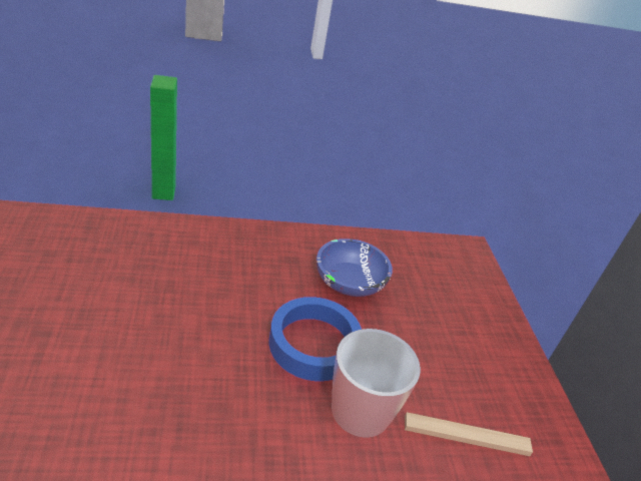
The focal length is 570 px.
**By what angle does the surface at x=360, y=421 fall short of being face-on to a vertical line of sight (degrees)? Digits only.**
82

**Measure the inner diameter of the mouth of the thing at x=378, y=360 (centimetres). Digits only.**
7

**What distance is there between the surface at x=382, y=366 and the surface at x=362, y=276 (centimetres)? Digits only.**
18

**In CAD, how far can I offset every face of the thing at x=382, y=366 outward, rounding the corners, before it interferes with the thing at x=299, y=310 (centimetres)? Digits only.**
1

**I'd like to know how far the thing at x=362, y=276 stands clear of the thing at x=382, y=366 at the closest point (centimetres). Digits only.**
11

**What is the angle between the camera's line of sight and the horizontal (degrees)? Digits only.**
37

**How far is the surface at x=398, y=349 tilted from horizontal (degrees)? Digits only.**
86

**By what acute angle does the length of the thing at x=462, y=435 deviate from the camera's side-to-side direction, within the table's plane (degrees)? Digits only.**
7

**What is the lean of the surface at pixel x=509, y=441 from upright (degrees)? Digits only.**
89

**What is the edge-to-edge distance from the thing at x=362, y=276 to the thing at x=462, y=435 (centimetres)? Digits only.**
16

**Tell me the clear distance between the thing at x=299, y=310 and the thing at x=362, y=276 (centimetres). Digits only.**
3

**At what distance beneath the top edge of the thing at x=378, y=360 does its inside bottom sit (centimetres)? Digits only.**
7

